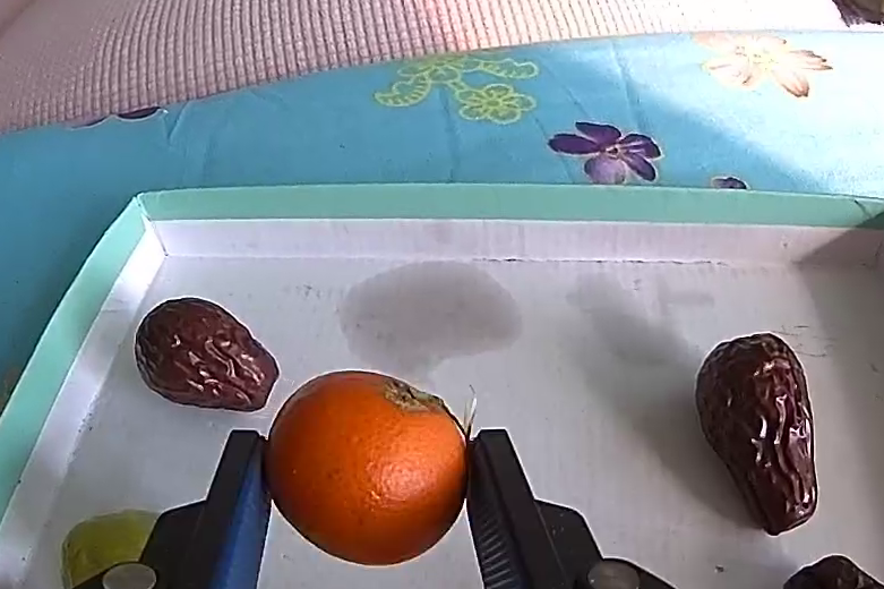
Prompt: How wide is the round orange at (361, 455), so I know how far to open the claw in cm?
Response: Somewhere near 3.4 cm.

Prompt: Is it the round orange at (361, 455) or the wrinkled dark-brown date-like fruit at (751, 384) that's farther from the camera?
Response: The wrinkled dark-brown date-like fruit is deeper.

